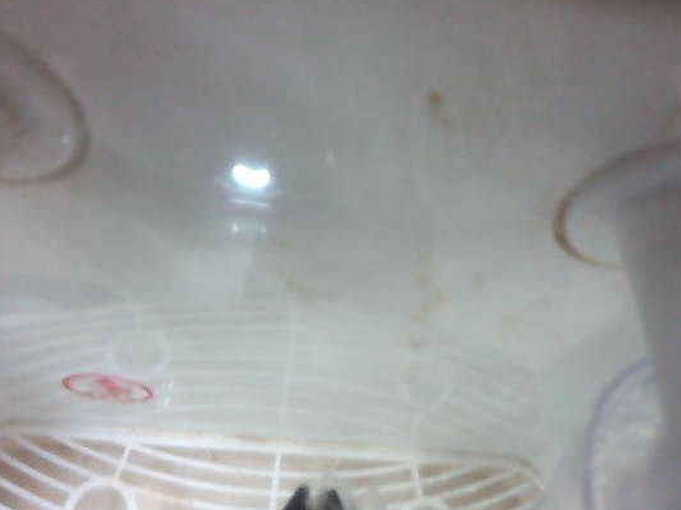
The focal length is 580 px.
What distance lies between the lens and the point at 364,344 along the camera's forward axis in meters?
0.143

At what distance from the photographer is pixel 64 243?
0.109 metres

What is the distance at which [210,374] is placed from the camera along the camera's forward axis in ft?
0.545

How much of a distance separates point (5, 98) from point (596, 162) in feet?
0.262

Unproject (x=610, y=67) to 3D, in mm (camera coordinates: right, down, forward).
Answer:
(32, -22, 68)

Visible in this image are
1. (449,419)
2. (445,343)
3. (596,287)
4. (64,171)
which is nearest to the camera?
(64,171)

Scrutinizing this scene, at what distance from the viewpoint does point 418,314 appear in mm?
126

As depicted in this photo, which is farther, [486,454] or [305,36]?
[486,454]

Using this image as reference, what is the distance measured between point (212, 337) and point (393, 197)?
71 millimetres

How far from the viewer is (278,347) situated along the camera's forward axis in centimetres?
14.6

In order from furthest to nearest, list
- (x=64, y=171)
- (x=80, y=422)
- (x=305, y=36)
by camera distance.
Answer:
(x=80, y=422) → (x=64, y=171) → (x=305, y=36)

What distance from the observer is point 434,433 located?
0.207 meters

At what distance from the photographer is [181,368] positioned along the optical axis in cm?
16.3

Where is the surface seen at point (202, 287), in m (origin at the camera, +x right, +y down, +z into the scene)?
(-0.028, 0.007, 0.121)

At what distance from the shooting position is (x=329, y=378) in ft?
0.538

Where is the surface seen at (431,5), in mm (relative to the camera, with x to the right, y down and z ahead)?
(10, -27, 64)

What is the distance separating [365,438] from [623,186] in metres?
0.157

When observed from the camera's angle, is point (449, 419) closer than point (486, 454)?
Yes

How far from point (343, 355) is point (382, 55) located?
0.308 ft

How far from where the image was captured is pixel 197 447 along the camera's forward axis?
22.6cm

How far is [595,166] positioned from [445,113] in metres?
0.024

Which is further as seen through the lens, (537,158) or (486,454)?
(486,454)

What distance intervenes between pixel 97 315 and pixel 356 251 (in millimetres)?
68
